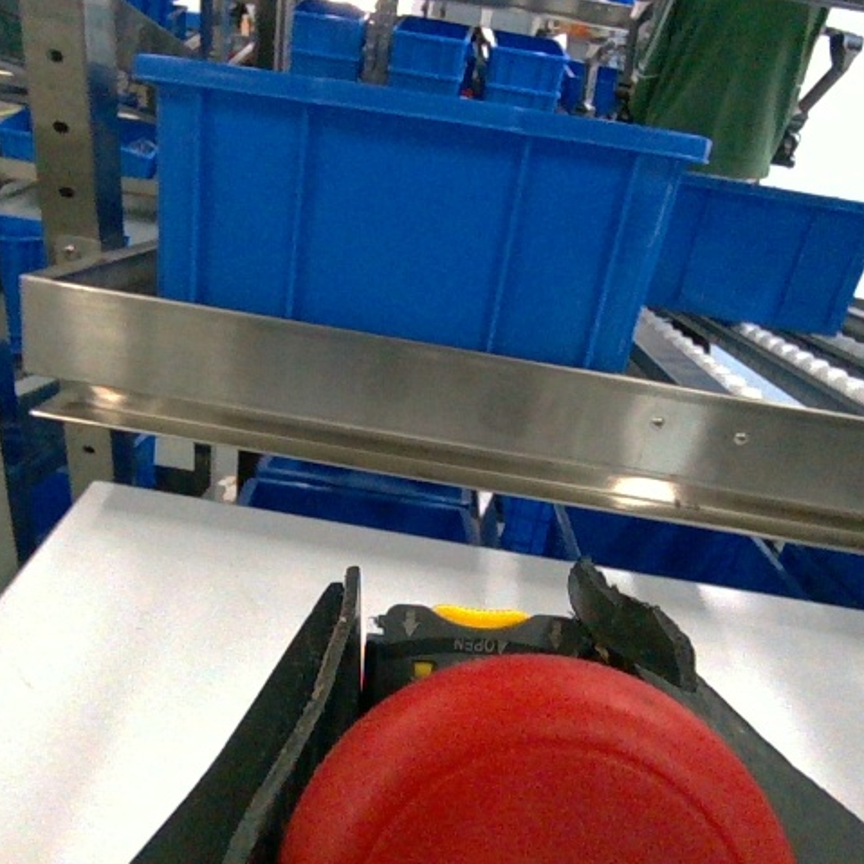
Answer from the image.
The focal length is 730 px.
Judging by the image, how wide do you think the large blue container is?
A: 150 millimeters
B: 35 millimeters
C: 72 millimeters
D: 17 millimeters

A: 150 millimeters

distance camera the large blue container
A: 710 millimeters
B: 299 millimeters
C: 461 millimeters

C: 461 millimeters

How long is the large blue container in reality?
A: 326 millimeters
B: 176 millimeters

A: 326 millimeters

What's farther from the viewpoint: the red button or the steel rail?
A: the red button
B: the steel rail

B: the steel rail

